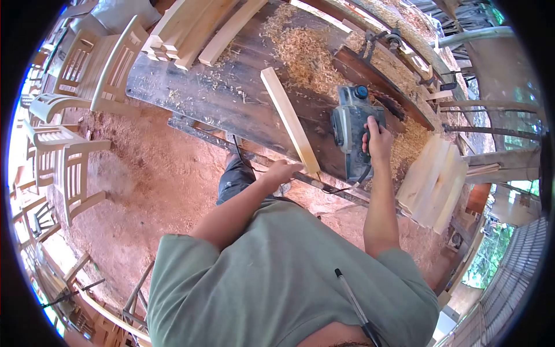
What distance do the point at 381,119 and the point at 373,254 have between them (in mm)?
403

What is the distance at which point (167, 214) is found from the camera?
4.019 feet

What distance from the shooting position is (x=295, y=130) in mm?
539

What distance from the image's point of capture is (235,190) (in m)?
0.564

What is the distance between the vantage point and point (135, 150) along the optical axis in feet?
3.519

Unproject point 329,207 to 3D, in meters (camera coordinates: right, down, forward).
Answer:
(0.401, 0.273, 1.447)

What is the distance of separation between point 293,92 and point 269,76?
0.354 ft

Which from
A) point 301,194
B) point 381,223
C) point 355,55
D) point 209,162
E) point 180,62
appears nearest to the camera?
point 381,223

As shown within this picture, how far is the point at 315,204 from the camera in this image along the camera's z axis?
1.418 meters

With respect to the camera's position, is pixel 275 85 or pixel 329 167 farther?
pixel 329 167

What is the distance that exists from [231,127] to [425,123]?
84.5cm

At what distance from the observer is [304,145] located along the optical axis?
1.818 ft

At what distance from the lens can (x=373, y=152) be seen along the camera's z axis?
0.421 m

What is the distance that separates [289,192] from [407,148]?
0.917 meters

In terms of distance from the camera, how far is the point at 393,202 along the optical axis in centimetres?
39.1

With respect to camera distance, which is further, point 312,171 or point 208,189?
point 208,189

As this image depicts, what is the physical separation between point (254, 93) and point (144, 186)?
1.251 m

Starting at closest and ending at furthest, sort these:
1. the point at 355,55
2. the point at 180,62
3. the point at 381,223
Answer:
1. the point at 381,223
2. the point at 180,62
3. the point at 355,55

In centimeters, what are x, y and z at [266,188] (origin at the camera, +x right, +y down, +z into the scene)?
(-4.2, 3.7, 47.6)

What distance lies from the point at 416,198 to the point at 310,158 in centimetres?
50.4

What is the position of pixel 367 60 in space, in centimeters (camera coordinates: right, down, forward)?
(35.8, -48.2, 56.8)

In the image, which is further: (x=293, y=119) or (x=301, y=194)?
(x=301, y=194)

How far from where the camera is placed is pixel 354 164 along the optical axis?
55.2 cm
